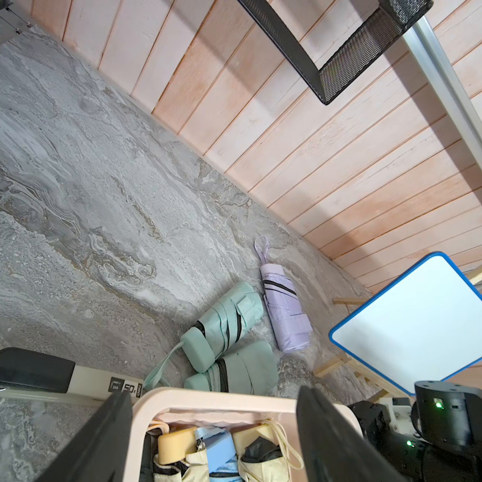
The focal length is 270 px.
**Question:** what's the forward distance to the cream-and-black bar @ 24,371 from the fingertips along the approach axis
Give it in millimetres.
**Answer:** 93 millimetres more.

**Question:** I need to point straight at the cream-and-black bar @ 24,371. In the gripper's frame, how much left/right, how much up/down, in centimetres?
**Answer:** It's 15.6 centimetres to the left and 9.8 centimetres down in the gripper's frame.

